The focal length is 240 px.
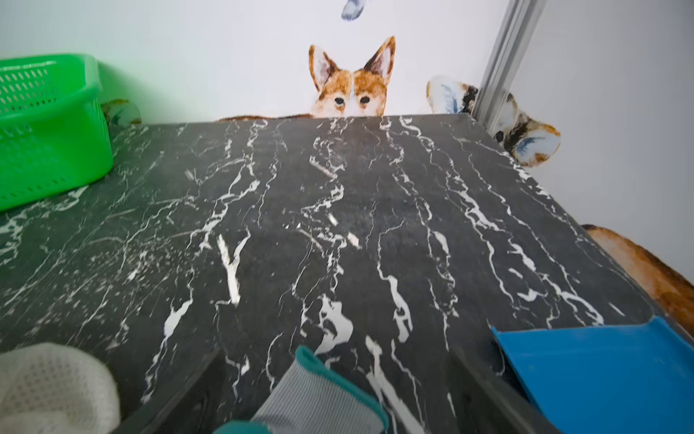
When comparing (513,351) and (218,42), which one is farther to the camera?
(218,42)

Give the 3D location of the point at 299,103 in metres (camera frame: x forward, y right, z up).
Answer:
(0.465, -0.072, 0.209)

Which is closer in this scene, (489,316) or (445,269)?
(489,316)

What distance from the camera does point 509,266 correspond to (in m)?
0.225

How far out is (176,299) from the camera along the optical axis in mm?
204

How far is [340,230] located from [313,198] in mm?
59

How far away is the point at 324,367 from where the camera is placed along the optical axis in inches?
6.42

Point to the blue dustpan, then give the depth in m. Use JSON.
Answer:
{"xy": [600, 371], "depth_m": 0.156}

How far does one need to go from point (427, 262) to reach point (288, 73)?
1.271 feet

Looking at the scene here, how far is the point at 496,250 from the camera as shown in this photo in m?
0.237

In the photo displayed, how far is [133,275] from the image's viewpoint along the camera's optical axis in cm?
22.1

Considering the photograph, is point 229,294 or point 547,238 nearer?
point 229,294

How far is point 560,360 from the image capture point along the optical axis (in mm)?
161

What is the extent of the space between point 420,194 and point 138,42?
1.615 ft

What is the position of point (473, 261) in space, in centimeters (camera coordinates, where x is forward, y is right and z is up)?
(22.8, 12.8, -3.6)

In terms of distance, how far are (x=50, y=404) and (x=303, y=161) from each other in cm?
30.2

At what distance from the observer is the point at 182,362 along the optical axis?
0.171 metres

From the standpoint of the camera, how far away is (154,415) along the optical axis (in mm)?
62
